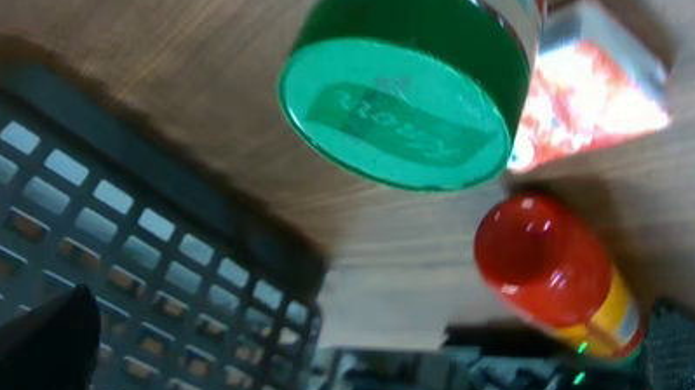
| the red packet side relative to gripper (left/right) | Right. |
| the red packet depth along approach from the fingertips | 115 millimetres. |
